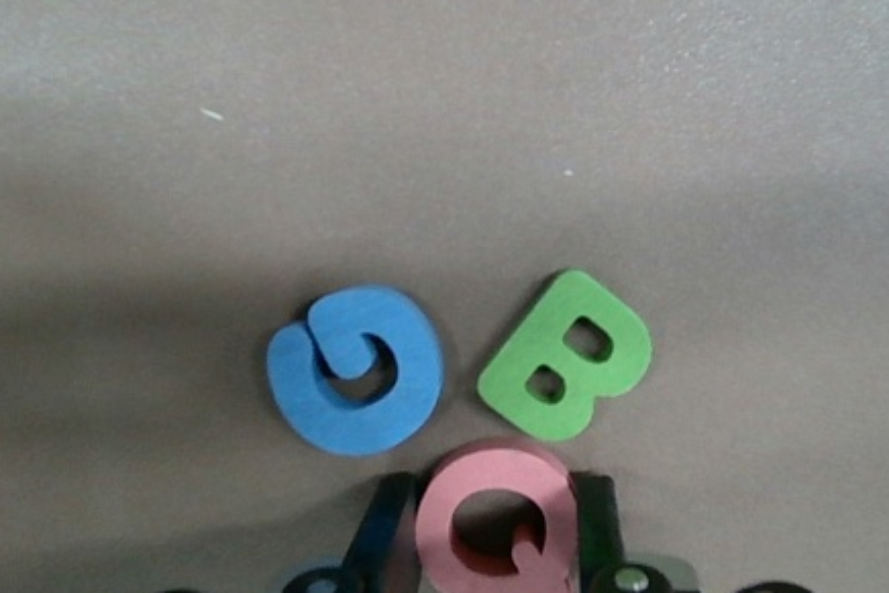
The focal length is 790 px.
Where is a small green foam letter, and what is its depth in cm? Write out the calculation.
Location: (580, 347)
Endpoints: (520, 429), (619, 299)
Size in the image = sqrt((619 - 520)^2 + (429 - 299)^2) = 163 px
Real size: about 3.1 cm
Distance = focal length * real size / size in the image = 790 * 3.1 / 163 = 15.0 cm
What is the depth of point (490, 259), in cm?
15.8
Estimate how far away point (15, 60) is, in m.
0.151
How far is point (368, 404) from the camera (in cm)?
15.1
